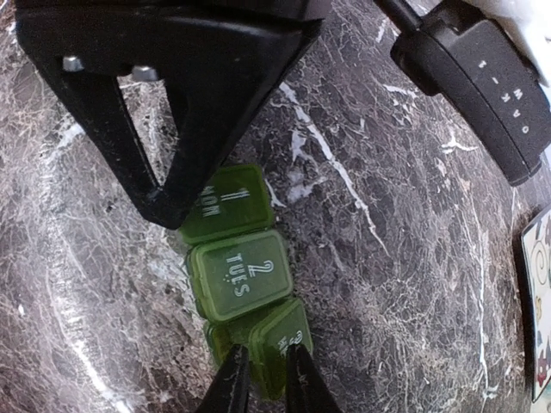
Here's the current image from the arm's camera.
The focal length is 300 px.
the spot at (261, 337) distance from viewpoint: 9 cm
the spot at (261, 337) to the spot at (337, 332) straight line: 7 cm
the spot at (141, 282)–the spot at (271, 308) distance: 6 cm
sensor-to-spot at (255, 257) distance: 11 cm
Distance (the spot at (95, 218), the spot at (255, 257)): 8 cm
